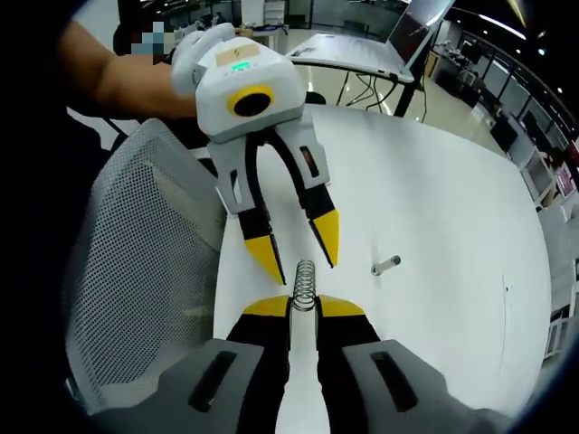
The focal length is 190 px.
Input: Estimate the distance that separates pixel (211, 281) and pixel (411, 265). Answer in inches. Digits only.
Output: 12.3
Input: Estimate the distance that separates pixel (319, 66) and pixel (370, 129). Answer in inches. Digits only.
Output: 7.1
Input: Estimate the distance that separates pixel (380, 366) and pixel (437, 168). Answer in inches. Digits only.
Output: 17.6
Input: closer one? pixel (370, 129) / pixel (411, 265)
Output: pixel (411, 265)
Input: Depth reading at pixel (319, 66)? Answer in inches. Digits only.
Output: 11.6
Input: Estimate the distance from the camera to pixel (437, 168). Answer in inches. Digits only.
Output: 13.5
Input: Is pixel (300, 250) nearer to the camera than pixel (380, 366), or the other way round?
Output: pixel (380, 366)
